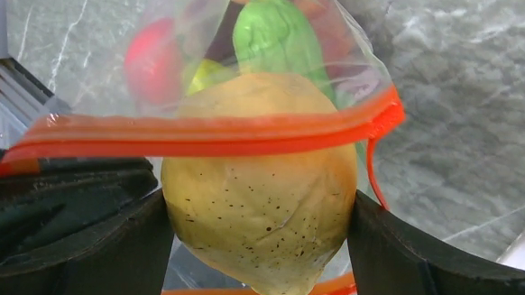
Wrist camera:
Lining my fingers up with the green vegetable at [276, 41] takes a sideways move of 0.7 centimetres to the right.
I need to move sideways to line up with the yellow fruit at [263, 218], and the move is 0.3 centimetres to the right.
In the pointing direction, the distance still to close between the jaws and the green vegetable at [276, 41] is 8.4 centimetres.
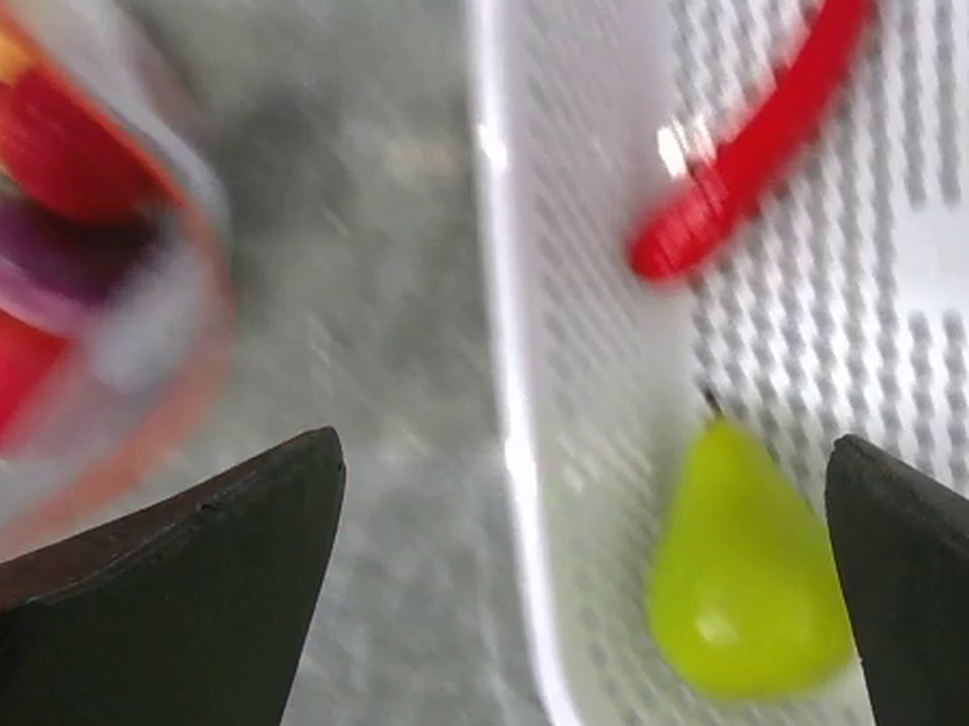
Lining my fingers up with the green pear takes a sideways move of 4.6 centimetres to the right.
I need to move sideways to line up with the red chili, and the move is 3.1 centimetres to the right.
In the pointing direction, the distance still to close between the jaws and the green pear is 2.0 centimetres.
